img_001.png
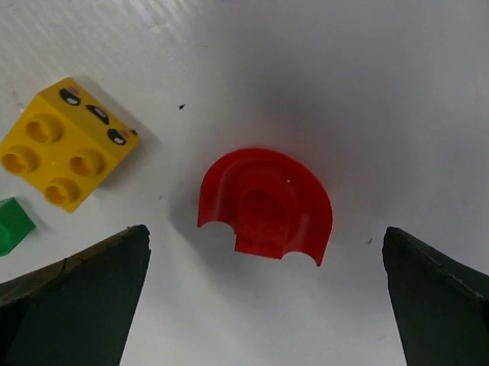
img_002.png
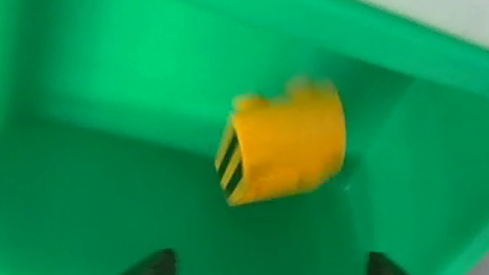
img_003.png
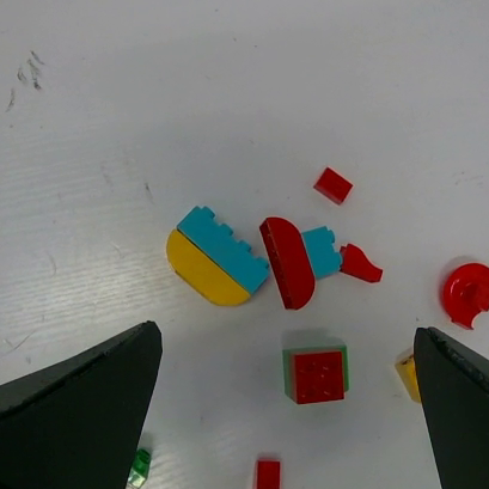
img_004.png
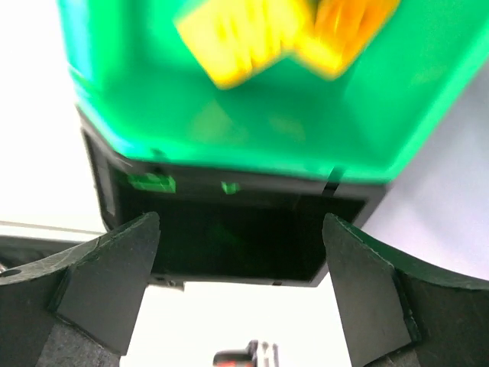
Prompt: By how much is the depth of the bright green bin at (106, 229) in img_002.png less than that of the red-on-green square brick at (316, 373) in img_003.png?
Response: 11.1 centimeters

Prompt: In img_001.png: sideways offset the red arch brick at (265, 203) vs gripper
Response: right: 0.1 centimeters

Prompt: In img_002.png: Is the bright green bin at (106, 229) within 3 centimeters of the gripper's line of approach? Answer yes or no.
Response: no

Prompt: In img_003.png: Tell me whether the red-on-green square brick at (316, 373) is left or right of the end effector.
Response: right

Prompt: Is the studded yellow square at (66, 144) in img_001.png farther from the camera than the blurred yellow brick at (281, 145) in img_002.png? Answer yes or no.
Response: no

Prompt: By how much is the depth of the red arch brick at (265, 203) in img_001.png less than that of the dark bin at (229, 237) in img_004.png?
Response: 11.4 centimeters

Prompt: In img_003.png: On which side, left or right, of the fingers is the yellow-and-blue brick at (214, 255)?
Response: left

